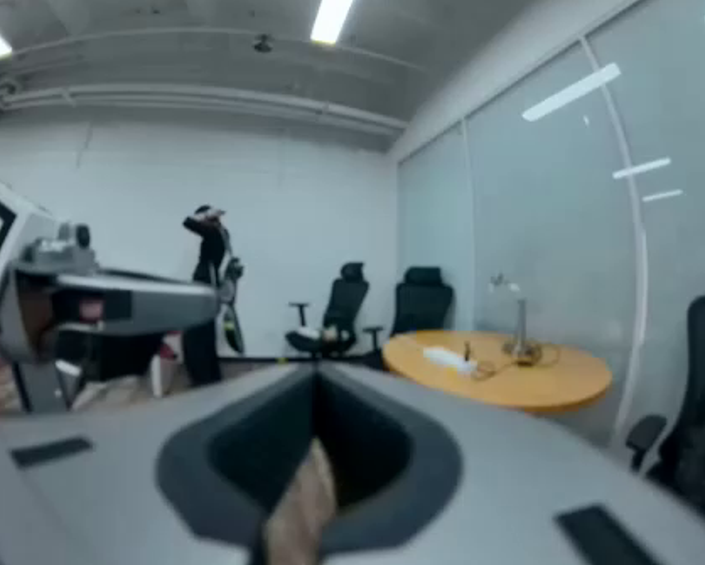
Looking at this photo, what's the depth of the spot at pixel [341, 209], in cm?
The spot at pixel [341, 209] sits about 278.2 cm away.
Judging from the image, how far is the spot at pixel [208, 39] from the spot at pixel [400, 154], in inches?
Best guess: 97.5 in.
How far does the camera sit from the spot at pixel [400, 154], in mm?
Approximately 2693 mm.
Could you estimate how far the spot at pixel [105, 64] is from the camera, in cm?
Approximately 139.7 cm.
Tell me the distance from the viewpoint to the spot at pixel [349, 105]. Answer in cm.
Its depth is about 263.1 cm.
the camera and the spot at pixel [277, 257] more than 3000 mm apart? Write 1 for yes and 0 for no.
0
